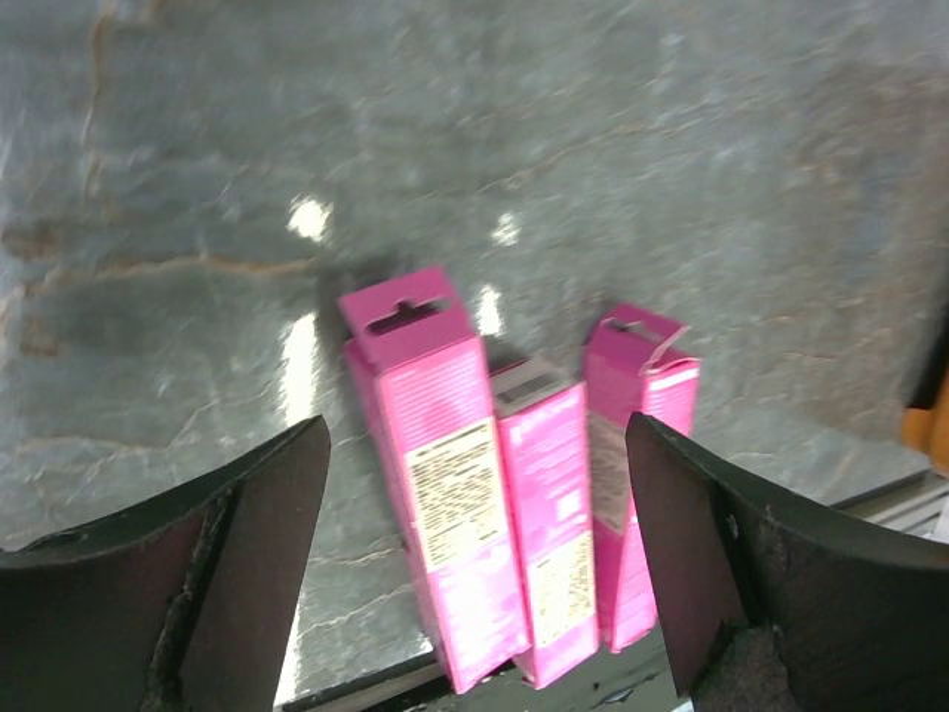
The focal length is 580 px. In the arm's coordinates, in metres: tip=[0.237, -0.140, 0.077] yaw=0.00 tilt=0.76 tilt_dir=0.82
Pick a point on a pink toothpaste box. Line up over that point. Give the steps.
Pink toothpaste box: at (412, 349)
Going straight down, the gripper lands at: (411, 383)
Error right in the picture ≈ 0.003 m
Error up in the picture ≈ 0.010 m
Picture right, in the arm's axes = (cos(yaw), sin(yaw)) = (cos(0.00), sin(0.00)) = (1.000, 0.000)
Picture up, in the arm's axes = (-sin(yaw), cos(yaw)) = (0.000, 1.000)
Move = error right · picture right + error up · picture up = 0.003 · (1.000, 0.000) + 0.010 · (0.000, 1.000) = (0.003, 0.010) m
New position = tip + move = (0.237, -0.140) + (0.003, 0.010) = (0.240, -0.130) m
Length of the move = √(0.003² + 0.010²) = 0.010 m
Already lined up (within 0.02 m)? 0.010 < 0.02, so yes
